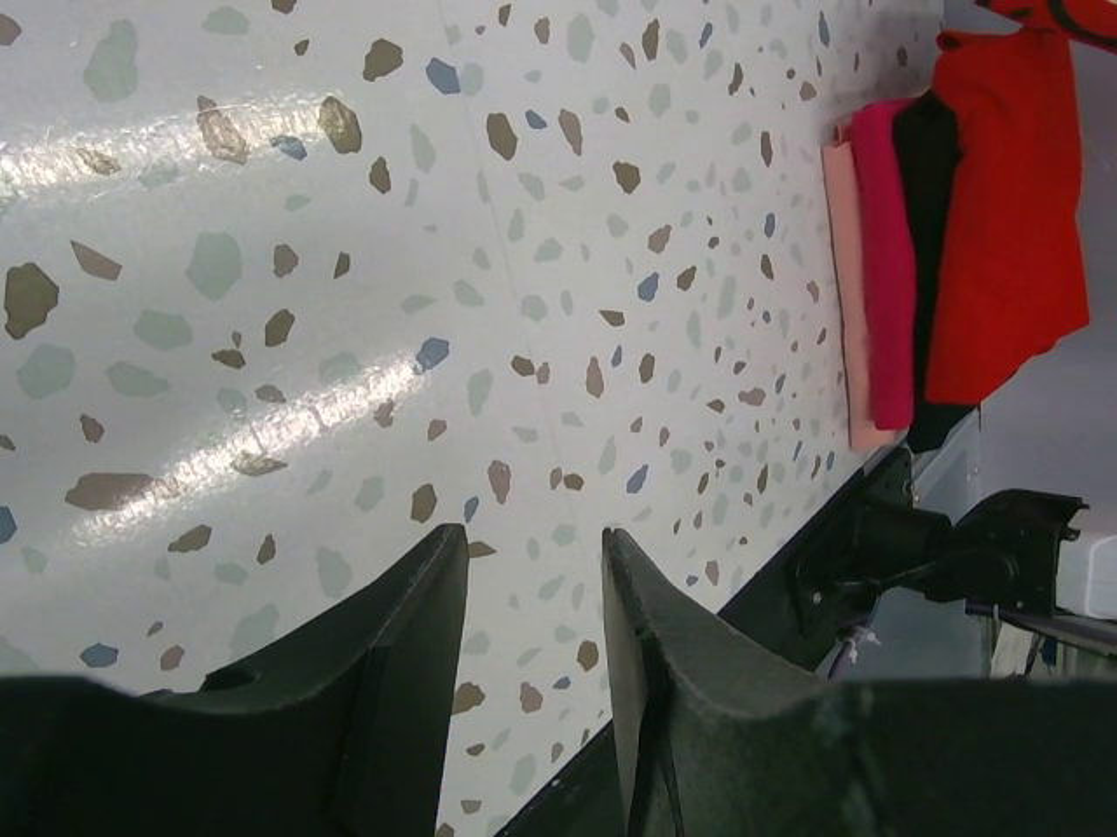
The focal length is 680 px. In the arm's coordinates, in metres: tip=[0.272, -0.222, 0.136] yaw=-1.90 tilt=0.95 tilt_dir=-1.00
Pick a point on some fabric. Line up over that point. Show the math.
Fabric: at (885, 239)
Where the gripper would land: (307, 451)
Offset right in the image ≈ 0.377 m
Offset up in the image ≈ 0.101 m
Image right, in the arm's axes = (cos(yaw), sin(yaw)) = (cos(-1.90), sin(-1.90)) = (-0.323, -0.946)
Image up, in the arm's axes = (-sin(yaw), cos(yaw)) = (0.946, -0.323)
Move = offset right · image right + offset up · image up = 0.377 · (-0.323, -0.946) + 0.101 · (0.946, -0.323) = (-0.026, -0.389) m
Target = tip + move = (0.272, -0.222) + (-0.026, -0.389) = (0.246, -0.611) m
Length of the move = √((-0.026)² + (-0.389)²) = 0.390 m
Lined up to begin with (within 0.02 m)? 0.390 ≥ 0.02, so no
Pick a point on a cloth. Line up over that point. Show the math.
Cloth: at (840, 170)
Where the gripper would land: (307, 451)
Offset right in the image ≈ 0.363 m
Offset up in the image ≈ 0.148 m
Image right, in the arm's axes = (cos(yaw), sin(yaw)) = (cos(-1.90), sin(-1.90)) = (-0.323, -0.946)
Image up, in the arm's axes = (-sin(yaw), cos(yaw)) = (0.946, -0.323)
Move = offset right · image right + offset up · image up = 0.363 · (-0.323, -0.946) + 0.148 · (0.946, -0.323) = (0.023, -0.391) m
Target = tip + move = (0.272, -0.222) + (0.023, -0.391) = (0.295, -0.613) m
Length of the move = √(0.023² + (-0.391)²) = 0.392 m
Lined up to begin with (within 0.02 m)? 0.392 ≥ 0.02, so no
